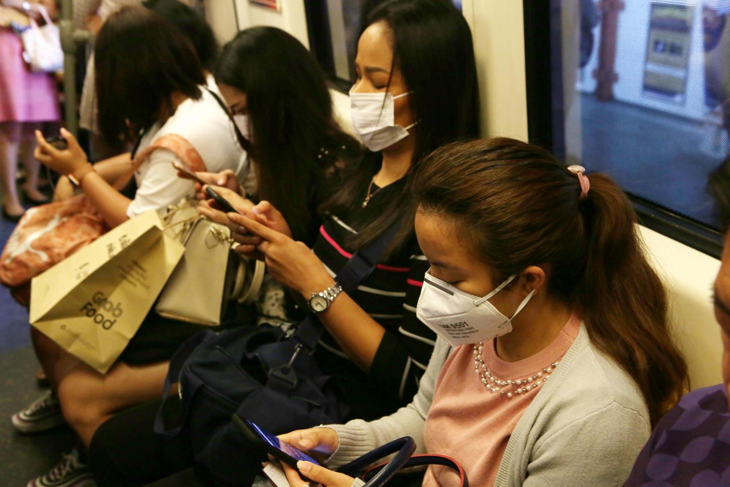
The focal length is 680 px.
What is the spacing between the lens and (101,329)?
2033 millimetres

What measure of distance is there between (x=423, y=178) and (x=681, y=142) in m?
0.65

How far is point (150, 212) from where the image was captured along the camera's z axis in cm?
205

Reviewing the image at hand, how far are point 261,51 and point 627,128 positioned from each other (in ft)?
3.93

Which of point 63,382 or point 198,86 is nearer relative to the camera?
point 63,382

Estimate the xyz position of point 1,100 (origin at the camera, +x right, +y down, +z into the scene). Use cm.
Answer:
(-251, -99, 470)

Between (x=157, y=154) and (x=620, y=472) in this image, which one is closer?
(x=620, y=472)

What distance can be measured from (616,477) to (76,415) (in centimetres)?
169

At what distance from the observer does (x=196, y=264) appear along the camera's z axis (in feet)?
6.68

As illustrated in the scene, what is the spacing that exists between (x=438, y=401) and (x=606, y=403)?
420 mm

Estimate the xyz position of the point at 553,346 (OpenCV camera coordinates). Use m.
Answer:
(0.35, 0.19, 1.25)

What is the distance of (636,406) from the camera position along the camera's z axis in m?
1.12

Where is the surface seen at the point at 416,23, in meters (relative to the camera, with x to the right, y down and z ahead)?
(0.13, -0.57, 1.77)

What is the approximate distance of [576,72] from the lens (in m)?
1.81

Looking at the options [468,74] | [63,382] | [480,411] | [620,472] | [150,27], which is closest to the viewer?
[620,472]

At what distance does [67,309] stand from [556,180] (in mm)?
1474

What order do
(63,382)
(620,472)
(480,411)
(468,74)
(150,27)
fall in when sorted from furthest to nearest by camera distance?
(150,27)
(63,382)
(468,74)
(480,411)
(620,472)

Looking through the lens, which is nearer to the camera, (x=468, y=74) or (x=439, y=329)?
(x=439, y=329)

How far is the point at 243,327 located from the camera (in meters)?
1.84

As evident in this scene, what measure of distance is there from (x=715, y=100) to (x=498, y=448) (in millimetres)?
852

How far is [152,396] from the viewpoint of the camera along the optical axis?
7.04ft

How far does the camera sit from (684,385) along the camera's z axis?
1249mm

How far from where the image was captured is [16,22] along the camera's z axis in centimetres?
460
